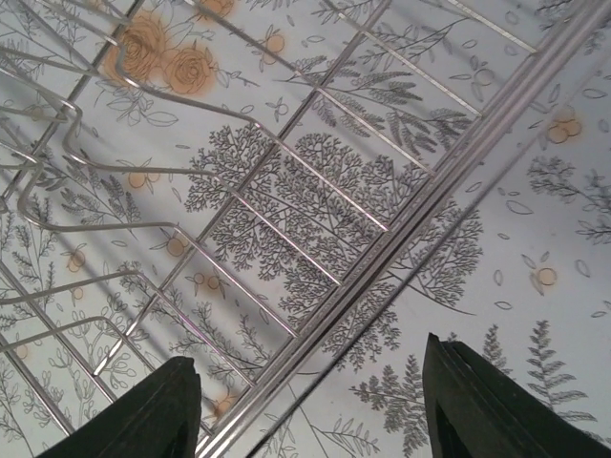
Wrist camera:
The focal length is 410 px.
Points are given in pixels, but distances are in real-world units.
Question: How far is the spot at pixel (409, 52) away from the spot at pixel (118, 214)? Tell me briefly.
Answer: About 7.1 in.

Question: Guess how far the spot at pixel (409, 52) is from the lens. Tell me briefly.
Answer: Maybe 7.8 in.

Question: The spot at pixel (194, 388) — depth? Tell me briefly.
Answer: Depth: 3.5 in.

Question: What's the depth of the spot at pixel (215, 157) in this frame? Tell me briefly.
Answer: 8.7 in from the camera.

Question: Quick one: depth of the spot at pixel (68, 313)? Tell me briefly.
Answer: Its depth is about 9.4 in.

